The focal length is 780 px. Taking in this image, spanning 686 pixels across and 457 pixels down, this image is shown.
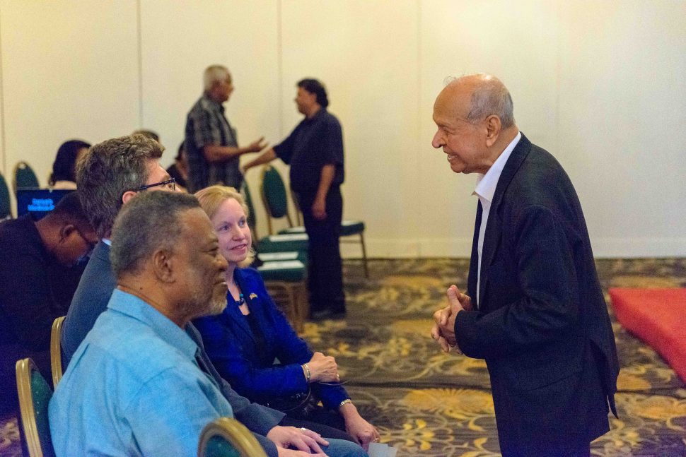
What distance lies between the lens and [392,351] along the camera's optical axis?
4840 millimetres

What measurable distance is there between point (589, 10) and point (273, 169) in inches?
144

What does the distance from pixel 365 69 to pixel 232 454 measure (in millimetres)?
7071

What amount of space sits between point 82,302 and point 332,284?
3908 millimetres

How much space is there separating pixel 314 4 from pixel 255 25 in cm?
63

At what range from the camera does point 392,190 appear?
26.9ft

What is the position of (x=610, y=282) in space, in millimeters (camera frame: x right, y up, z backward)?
(2298, -467, -6723)

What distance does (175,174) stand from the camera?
6348 mm

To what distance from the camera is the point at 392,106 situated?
809 centimetres

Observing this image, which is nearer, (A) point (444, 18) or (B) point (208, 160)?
(B) point (208, 160)

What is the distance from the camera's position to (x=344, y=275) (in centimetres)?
743

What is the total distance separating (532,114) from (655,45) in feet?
4.57

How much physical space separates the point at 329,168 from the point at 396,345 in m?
1.43

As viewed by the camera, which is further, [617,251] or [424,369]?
[617,251]

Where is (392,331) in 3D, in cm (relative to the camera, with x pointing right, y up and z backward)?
(33, -70, -530)

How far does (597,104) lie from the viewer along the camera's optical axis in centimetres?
796

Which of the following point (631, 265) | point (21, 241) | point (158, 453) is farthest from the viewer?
point (631, 265)

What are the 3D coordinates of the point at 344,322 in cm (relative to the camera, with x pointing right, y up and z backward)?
(1, -67, -560)

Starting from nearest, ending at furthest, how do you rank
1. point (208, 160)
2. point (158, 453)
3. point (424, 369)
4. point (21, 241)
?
point (158, 453) → point (21, 241) → point (424, 369) → point (208, 160)

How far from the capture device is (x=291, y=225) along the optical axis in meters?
7.26

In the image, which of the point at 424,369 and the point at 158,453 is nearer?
the point at 158,453

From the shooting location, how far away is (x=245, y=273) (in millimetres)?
2541

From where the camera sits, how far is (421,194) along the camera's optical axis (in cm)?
821
